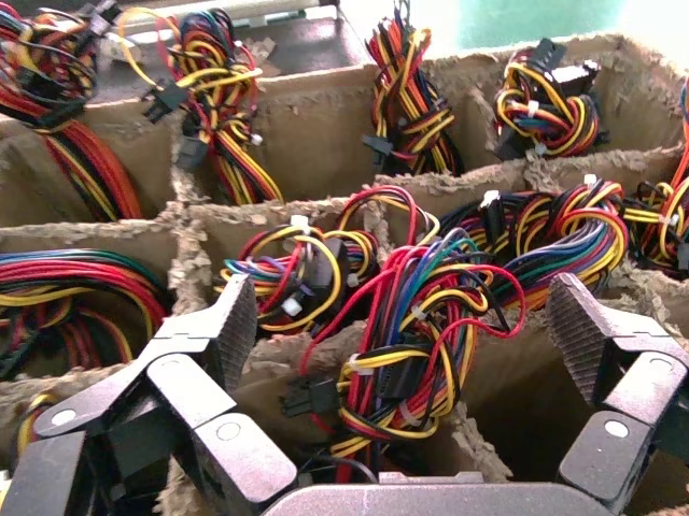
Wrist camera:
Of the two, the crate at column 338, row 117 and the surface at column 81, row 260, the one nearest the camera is the surface at column 81, row 260.
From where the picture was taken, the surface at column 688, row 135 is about 223 mm away.
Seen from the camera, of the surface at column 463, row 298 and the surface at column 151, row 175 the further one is the surface at column 151, row 175.
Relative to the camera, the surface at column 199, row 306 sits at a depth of 202 mm.
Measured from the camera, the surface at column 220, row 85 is 236 mm away.
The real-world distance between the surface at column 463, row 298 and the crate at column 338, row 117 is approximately 170 mm.
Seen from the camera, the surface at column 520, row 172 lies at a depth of 242 mm.
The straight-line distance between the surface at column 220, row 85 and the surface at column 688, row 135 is 233 mm.
